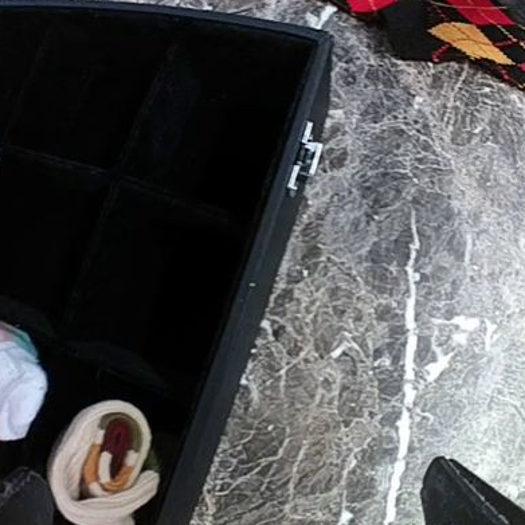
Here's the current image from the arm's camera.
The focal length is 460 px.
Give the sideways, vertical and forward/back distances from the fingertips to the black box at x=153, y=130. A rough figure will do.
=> Left: 42 mm, up: 51 mm, forward: 175 mm
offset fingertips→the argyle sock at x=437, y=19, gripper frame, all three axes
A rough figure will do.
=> Right: 134 mm, up: 124 mm, forward: 235 mm
